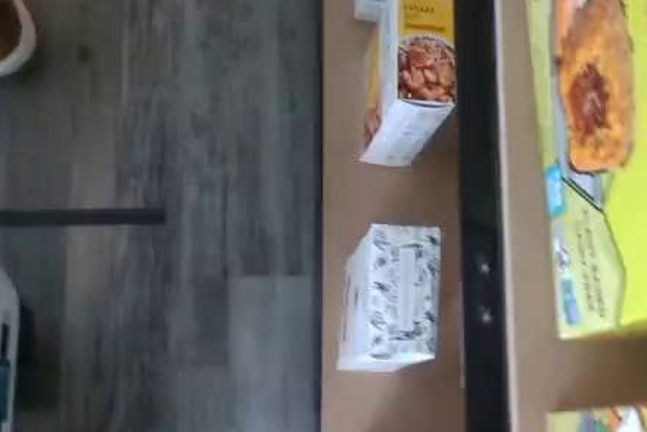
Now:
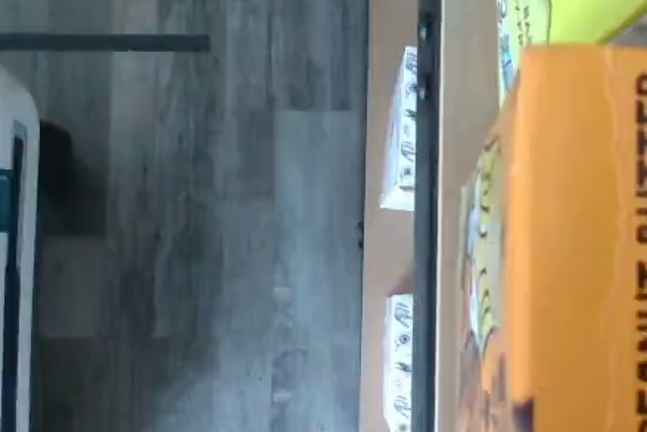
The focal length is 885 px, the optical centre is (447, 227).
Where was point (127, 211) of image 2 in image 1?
[80, 383]
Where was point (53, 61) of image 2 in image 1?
[10, 236]
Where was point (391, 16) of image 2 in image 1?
[344, 190]
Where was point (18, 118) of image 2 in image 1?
[6, 307]
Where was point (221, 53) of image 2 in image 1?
[177, 225]
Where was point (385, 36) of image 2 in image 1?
[339, 208]
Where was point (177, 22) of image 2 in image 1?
[134, 196]
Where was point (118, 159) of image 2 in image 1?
[72, 332]
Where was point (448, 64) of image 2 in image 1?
[517, 298]
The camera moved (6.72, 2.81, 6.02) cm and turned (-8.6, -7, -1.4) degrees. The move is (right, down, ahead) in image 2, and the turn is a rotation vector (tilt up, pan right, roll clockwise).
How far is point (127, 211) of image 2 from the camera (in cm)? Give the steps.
In image 1: (80, 383)
Lens distortion: small
Corrected for the turn = (80, 383) rotated by (8.6, 7, 1.4) degrees = (204, 238)
Disparity in x = 204 - 127 = 77 px
Pixels from centre = 204 - 447 = -243 px
Depth = (focal length * move right - pixels from centre * move ahead) / disparity = (885 * 6.72 - (-243) * 6.02) / 77 = (5947.2 - (-1462.86)) / 77 = 7410.06 / 77 = 96.2 cm
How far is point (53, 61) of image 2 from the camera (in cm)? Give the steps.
In image 1: (10, 236)
Lens distortion: small
Corrected for the turn = (10, 236) rotated by (8.6, 7, 1.4) degrees = (135, 96)
Disparity in x = 135 - 53 = 82 px
Pixels from centre = 135 - 447 = -312 px
Depth = (focal length * move right - pixels from centre * move ahead) / disparity = (885 * 6.72 - (-312) * 6.02) / 82 = (5947.2 - (-1878.24)) / 82 = 7825.44 / 82 = 95.4 cm
